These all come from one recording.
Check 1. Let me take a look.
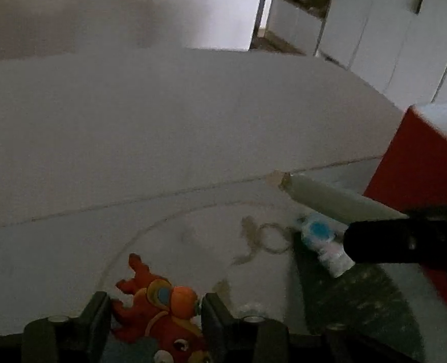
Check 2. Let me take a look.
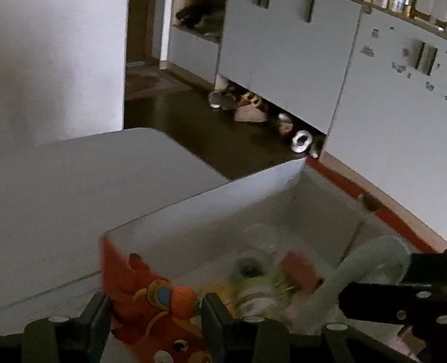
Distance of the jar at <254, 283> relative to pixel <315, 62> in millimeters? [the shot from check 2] about 1962 mm
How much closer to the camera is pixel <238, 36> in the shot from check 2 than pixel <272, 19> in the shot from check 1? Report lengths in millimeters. 522 mm
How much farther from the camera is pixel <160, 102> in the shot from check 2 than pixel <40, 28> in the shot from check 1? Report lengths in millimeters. 1639 mm
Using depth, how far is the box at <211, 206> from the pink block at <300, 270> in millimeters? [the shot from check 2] about 125 mm
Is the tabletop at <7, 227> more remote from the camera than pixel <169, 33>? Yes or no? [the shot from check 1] no
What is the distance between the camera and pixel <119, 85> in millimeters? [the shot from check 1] about 426 mm
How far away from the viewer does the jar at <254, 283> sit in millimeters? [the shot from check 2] about 365 mm
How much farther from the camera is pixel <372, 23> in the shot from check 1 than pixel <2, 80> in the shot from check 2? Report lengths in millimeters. 1130 mm
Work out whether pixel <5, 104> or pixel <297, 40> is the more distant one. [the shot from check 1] pixel <297, 40>
